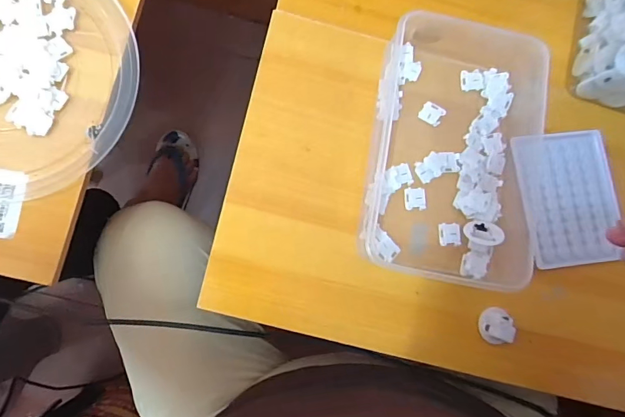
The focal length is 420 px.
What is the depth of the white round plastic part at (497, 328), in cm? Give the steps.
Opposite edges: (477, 327), (516, 327)
True span ≈ 3.5 cm
Apparent span = 516 - 477 = 39 px
Depth = focal length × true span / apparent span = 420 × 3.5 / 39 = 37.7 cm
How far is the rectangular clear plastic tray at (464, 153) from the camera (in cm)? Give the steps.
Opposite edges: (475, 22), (443, 279)
True span ≈ 23.9 cm
Apparent span = √((475 - 443)² + (279 - 22)²) = 259 px
Depth = focal length × true span / apparent span = 420 × 23.9 / 259 = 38.8 cm
